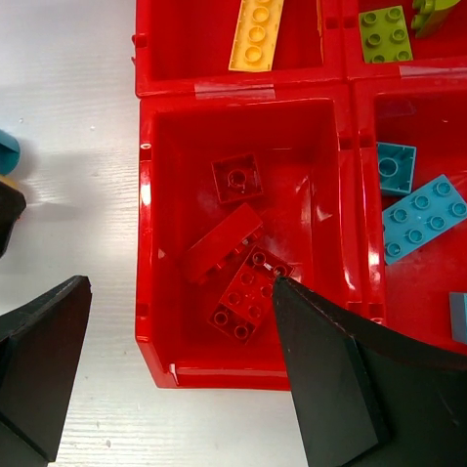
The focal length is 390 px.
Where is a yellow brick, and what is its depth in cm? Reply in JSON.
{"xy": [259, 13], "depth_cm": 28.9}
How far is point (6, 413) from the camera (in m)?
0.081
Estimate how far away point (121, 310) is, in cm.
29.3
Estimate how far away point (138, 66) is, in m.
0.230
